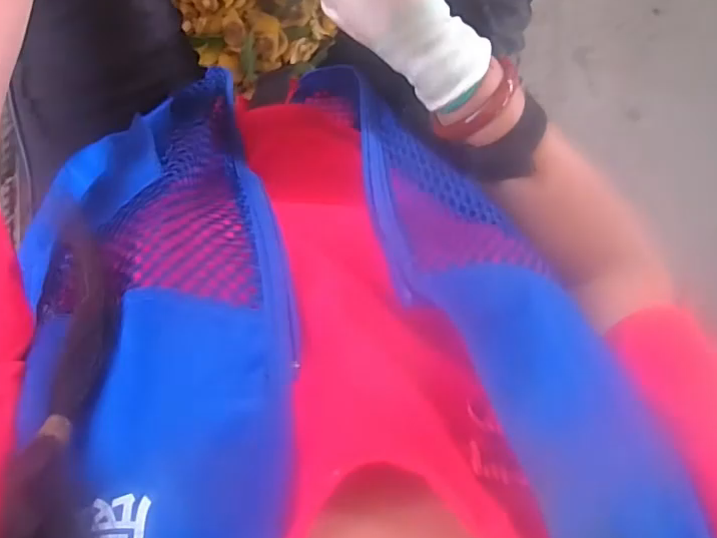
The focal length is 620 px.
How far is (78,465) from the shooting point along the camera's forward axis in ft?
0.568

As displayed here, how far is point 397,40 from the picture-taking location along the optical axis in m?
0.337

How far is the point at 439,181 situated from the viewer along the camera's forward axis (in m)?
0.346

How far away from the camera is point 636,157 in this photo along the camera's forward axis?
111.3cm

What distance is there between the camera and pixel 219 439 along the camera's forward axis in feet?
0.645

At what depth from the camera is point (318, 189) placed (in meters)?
0.348

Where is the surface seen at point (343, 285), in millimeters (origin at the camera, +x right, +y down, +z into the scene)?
(-7, 7, 278)

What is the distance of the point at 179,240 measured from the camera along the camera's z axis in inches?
10.55

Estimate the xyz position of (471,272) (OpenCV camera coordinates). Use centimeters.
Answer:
(5.3, 0.2, 28.4)

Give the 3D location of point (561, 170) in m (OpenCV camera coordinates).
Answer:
(0.130, -0.059, 0.374)

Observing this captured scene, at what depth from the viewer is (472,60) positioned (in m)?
0.346

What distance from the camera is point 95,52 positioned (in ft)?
1.363
